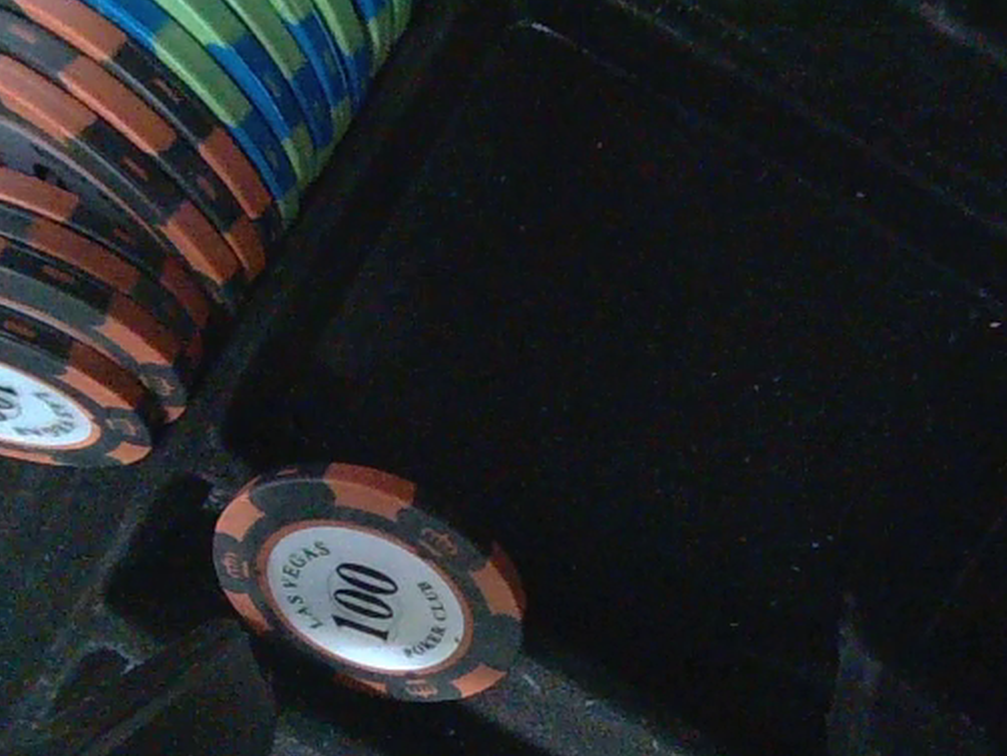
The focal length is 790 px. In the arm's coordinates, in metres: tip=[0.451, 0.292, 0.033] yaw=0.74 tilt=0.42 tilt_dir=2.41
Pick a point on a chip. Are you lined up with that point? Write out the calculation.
Chip: pixel (333, 560)
Where the gripper would land: (551, 628)
Offset right in the picture ≈ -0.025 m
Offset up in the picture ≈ 0.012 m
Picture right, in the arm's axes = (cos(yaw), sin(yaw)) = (cos(0.74), sin(0.74)) = (0.738, 0.674)
Picture up, in the arm's axes = (-sin(yaw), cos(yaw)) = (-0.674, 0.738)
Move = offset right × picture right + offset up × picture up = -0.025 × (0.738, 0.674) + 0.012 × (-0.674, 0.738) = (-0.027, -0.008) m
Target = tip + move = (0.451, 0.292) + (-0.027, -0.008) = (0.424, 0.284) m
Distance to move = √((-0.027)² + (-0.008)²) = 0.028 m
Lined up (within 0.02 m)? 0.028 ≥ 0.02, so no
